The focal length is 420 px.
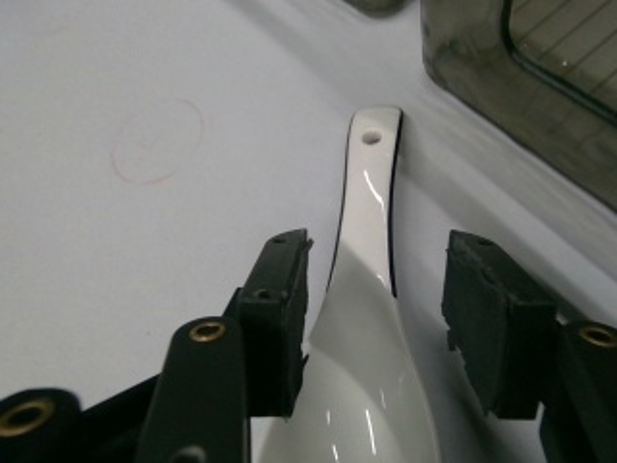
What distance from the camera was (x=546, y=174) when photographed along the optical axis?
0.118 meters

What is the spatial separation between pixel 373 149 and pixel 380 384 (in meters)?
0.070

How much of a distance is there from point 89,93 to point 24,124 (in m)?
0.033

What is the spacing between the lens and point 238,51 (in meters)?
0.175

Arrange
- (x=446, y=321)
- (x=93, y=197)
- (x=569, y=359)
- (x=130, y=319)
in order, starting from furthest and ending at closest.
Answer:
(x=93, y=197) > (x=130, y=319) > (x=446, y=321) > (x=569, y=359)

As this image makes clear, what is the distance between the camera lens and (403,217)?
0.125 metres

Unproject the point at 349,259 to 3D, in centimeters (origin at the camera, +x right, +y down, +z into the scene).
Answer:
(1.1, 0.8, 11.3)

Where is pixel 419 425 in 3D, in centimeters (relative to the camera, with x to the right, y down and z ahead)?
(2.2, 3.8, 8.0)

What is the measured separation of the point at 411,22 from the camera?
0.510 feet

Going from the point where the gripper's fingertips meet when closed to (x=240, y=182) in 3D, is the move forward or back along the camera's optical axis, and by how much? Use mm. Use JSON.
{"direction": "forward", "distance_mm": 37}

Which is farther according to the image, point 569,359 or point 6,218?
point 6,218

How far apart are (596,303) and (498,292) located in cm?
5.3

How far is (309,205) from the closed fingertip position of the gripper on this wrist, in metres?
0.033

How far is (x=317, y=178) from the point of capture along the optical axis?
140 mm

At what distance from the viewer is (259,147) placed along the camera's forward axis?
5.98 inches

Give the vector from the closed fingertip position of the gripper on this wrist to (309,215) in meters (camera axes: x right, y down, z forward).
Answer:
(-0.016, -0.012, 0.024)

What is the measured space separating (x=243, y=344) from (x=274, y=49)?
13.9cm

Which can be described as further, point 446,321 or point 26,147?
point 26,147

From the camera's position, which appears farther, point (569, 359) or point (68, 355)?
point (68, 355)

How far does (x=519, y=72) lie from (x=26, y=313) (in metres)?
0.173

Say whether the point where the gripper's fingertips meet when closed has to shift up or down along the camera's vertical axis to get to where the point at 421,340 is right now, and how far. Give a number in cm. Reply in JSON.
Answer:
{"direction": "down", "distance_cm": 2.3}

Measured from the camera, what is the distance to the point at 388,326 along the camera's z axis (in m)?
0.088

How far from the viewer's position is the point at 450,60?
0.124 metres

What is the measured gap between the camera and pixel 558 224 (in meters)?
0.111

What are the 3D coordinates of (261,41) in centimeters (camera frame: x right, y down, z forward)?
(-1.9, -7.8, 17.3)

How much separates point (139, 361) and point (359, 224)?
7.9cm

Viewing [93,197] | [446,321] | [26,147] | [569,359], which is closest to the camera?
[569,359]
